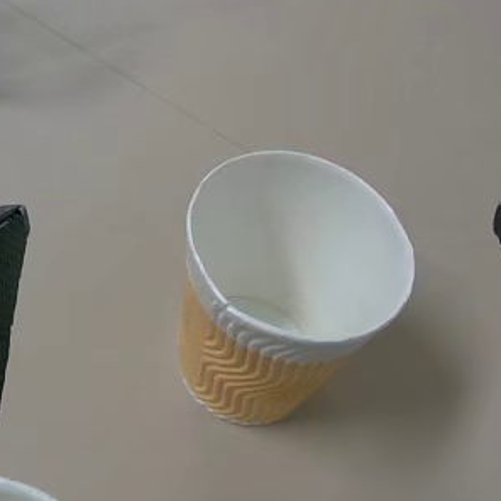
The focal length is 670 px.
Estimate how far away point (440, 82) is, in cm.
43.2
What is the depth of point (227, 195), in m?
0.237
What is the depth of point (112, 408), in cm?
25.2
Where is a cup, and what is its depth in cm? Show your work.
Pixel: (298, 249)
Endpoints: (290, 411), (305, 154)
Size in the image = √((305 − 290)² + (411 − 154)²) = 257 px
Real size ≈ 9.3 cm
Distance = focal length × real size ÷ size in the image = 670 × 9.3 ÷ 257 = 24.2 cm
